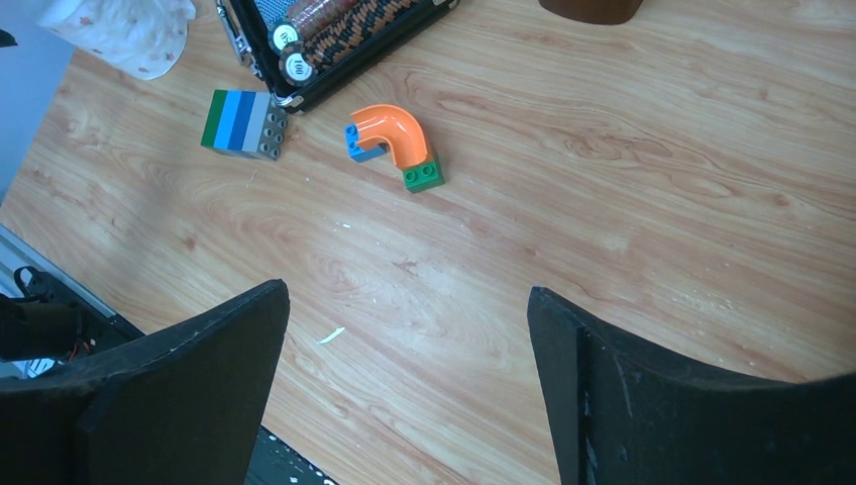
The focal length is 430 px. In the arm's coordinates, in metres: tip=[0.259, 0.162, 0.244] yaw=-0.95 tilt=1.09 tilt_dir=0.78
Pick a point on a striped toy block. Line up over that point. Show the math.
Striped toy block: pixel (244, 125)
Where the gripper would land: (501, 310)
Gap right in the picture ~ -0.250 m
Gap up in the picture ~ 0.191 m
Picture right, in the arm's axes = (cos(yaw), sin(yaw)) = (cos(-0.95), sin(-0.95)) = (0.582, -0.813)
Picture up, in the arm's axes = (-sin(yaw), cos(yaw)) = (0.813, 0.582)
Move = gap right * picture right + gap up * picture up = -0.250 * (0.582, -0.813) + 0.191 * (0.813, 0.582) = (0.010, 0.314) m
New position = tip + move = (0.259, 0.162) + (0.010, 0.314) = (0.269, 0.476) m
Distance to move = sqrt(0.010**2 + 0.314**2) = 0.314 m
Lined up already (within 0.02 m)? 0.314 >= 0.02, so no
